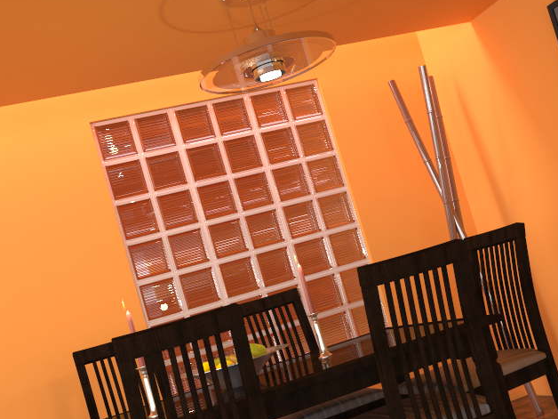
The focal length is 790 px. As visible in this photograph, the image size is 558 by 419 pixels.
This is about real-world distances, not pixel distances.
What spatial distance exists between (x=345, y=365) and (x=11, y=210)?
5.82ft

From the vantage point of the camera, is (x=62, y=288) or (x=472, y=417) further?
(x=62, y=288)

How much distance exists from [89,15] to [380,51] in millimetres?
1898

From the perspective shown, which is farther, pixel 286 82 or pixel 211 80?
pixel 286 82

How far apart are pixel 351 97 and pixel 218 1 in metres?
1.41

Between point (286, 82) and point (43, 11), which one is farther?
point (286, 82)

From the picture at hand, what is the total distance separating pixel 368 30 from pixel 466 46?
62cm

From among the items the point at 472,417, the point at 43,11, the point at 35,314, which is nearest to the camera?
the point at 472,417

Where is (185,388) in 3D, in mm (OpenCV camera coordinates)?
(-394, 750, 3271)

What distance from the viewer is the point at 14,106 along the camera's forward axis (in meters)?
3.26

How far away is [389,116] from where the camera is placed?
150 inches

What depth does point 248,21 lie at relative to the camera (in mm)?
2727

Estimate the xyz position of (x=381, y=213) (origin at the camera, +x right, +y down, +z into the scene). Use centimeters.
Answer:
(48, 2, 370)

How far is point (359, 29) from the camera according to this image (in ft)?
10.5

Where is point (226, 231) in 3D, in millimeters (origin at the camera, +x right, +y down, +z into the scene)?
(-233, 98, 3460)

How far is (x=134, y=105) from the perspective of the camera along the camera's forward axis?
342 centimetres

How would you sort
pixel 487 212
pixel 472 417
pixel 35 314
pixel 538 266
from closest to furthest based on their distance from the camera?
pixel 472 417 → pixel 35 314 → pixel 538 266 → pixel 487 212

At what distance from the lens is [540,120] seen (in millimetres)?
3270

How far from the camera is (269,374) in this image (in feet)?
7.45

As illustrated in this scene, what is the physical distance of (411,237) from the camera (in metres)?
3.73

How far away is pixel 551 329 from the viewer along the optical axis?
349 centimetres

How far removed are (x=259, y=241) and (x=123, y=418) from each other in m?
1.40

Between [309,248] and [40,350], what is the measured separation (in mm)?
1247
